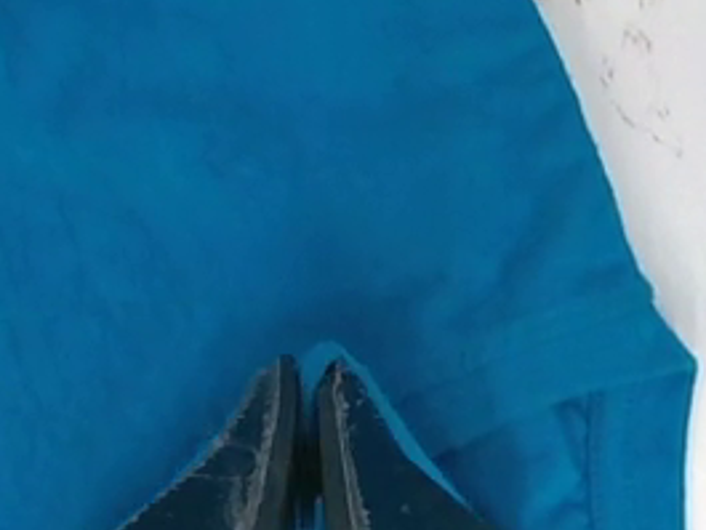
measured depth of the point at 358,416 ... 4.9 in.
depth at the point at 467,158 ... 8.3 in.
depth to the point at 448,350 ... 8.5 in.
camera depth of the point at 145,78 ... 7.9 in.
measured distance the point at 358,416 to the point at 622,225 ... 4.4 in.
